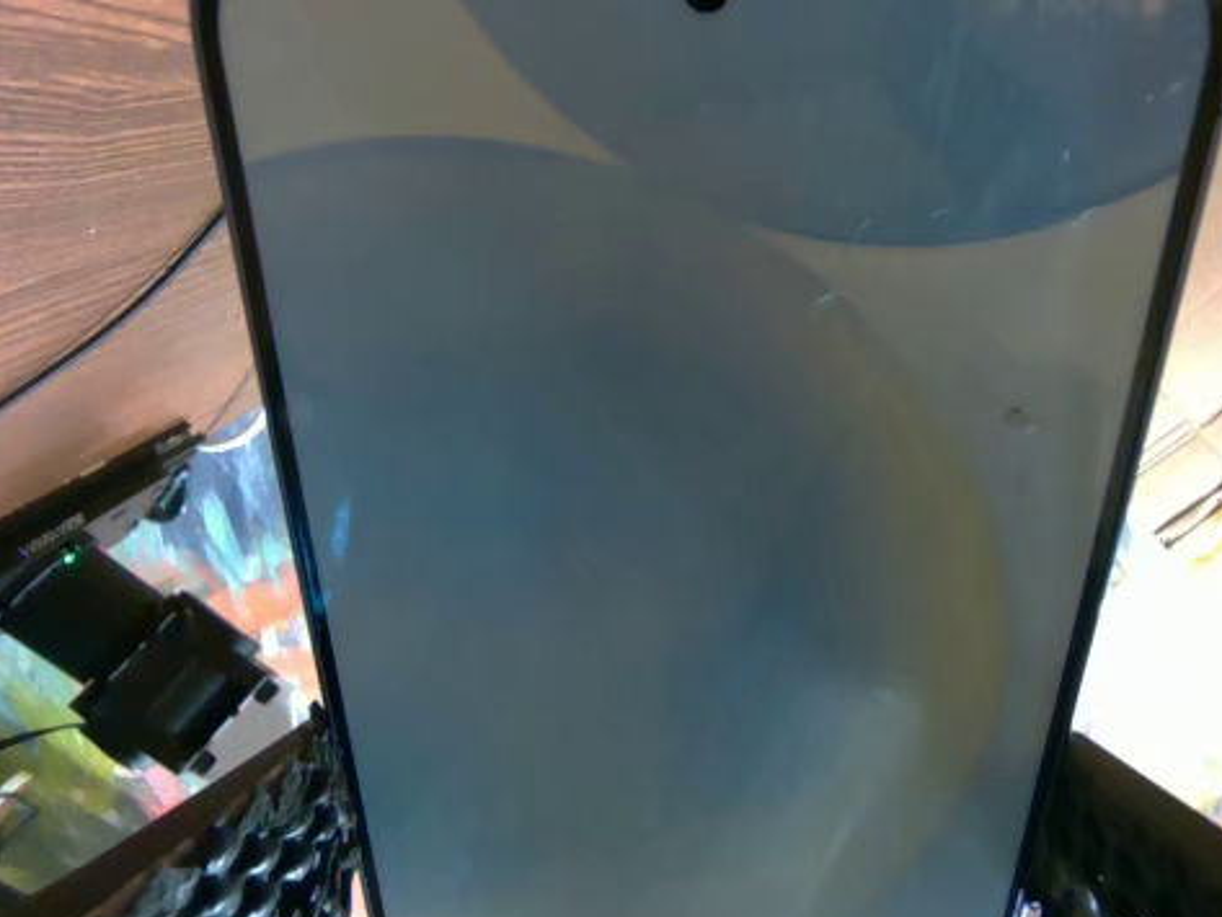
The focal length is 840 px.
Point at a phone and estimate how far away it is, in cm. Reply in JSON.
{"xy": [714, 262], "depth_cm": 6.9}
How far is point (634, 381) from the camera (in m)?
0.073
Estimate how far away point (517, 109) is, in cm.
6.5
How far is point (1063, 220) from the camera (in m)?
0.066
